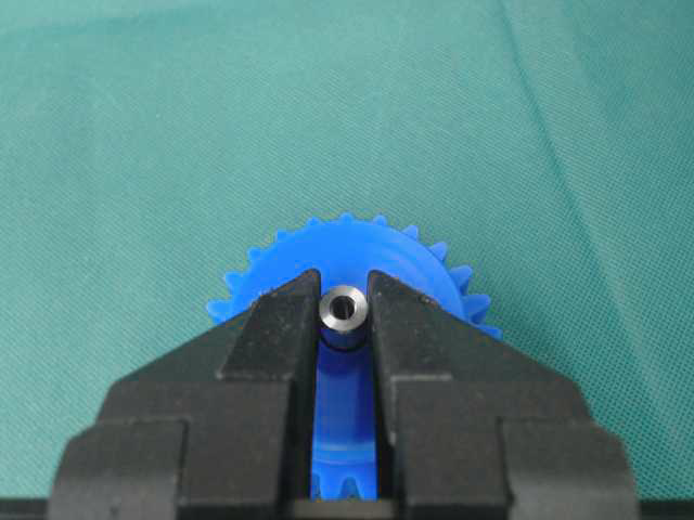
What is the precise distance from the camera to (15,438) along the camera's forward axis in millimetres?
205

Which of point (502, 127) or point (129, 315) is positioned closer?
point (129, 315)

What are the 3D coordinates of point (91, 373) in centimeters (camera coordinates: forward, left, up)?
(21.3, 7.6, -3.1)

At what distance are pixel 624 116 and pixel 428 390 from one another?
190 mm

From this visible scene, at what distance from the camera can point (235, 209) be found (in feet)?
0.774

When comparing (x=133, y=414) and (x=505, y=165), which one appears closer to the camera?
(x=133, y=414)

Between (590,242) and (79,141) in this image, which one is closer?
(590,242)

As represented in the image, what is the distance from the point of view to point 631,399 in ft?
0.666

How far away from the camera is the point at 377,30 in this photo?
269mm

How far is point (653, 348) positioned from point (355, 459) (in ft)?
0.344

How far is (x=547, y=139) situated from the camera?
244mm

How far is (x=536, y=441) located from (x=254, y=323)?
5.3 centimetres

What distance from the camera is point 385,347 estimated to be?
11.3 cm

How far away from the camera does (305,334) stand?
0.116m

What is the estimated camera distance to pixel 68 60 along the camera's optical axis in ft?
0.878

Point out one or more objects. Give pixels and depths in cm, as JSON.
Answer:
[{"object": "shaft", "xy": [344, 312], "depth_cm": 14.9}]

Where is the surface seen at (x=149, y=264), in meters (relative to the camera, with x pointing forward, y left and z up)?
(0.228, 0.063, 0.002)

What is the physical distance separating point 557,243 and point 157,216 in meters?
0.132
